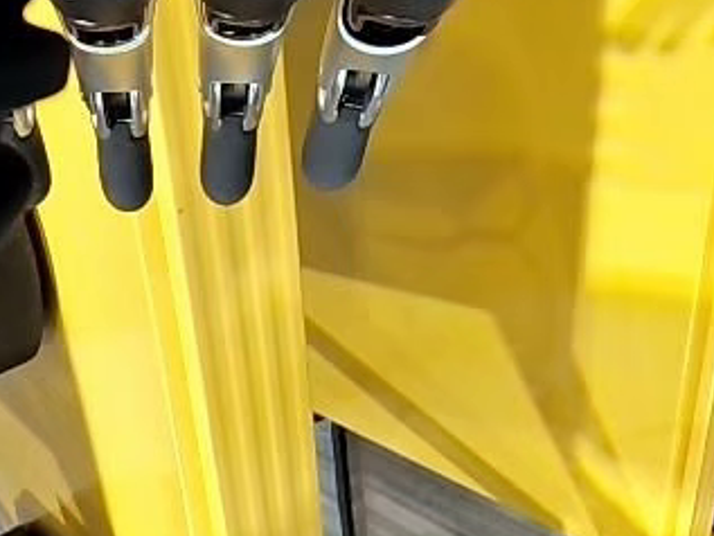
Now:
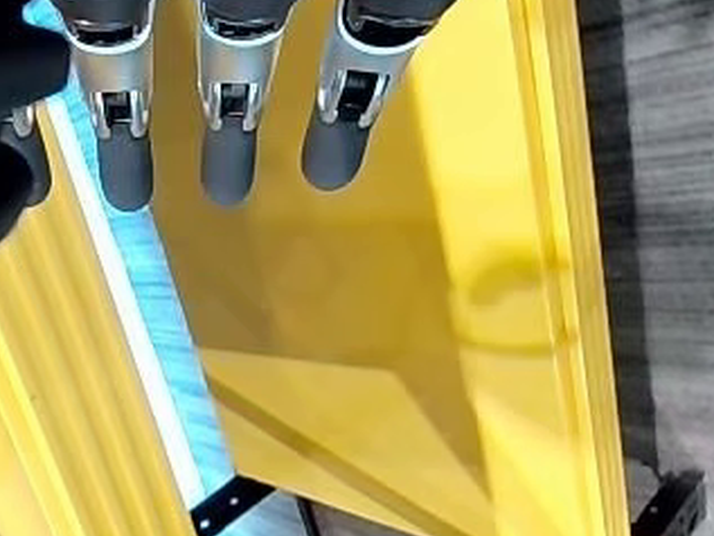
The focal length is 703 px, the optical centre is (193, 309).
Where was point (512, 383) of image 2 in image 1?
[630, 343]
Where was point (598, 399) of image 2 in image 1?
out of view
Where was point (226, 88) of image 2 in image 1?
on the gripper
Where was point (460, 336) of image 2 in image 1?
[582, 283]
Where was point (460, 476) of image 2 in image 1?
[539, 434]
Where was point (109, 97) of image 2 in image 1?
on the gripper
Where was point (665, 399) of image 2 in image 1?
out of view
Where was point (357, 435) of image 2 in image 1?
[427, 375]
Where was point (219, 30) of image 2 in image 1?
on the gripper
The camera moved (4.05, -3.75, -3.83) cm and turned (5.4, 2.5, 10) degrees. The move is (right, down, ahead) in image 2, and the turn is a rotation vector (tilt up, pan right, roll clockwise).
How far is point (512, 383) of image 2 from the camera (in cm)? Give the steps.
Match in image 1: (630, 343)
Lens distortion: small
Corrected for the turn = (630, 343) rotated by (-5.4, -2.5, -10) degrees = (595, 335)
Shift in x = 595 − 512 = 83 px
Pixels from centre = 595 − 193 = 402 px
Depth = (focal length × move right − pixels from centre × move ahead) ÷ shift = (703 × 4.05 − 402 × (-3.83)) ÷ 83 = (2847.15 − (-1539.66)) ÷ 83 = 4386.81 ÷ 83 = 52.9 cm
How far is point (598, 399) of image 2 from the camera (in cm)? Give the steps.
Match in image 1: out of view, so can't triangulate
Estimated depth ≈ 51.0 cm
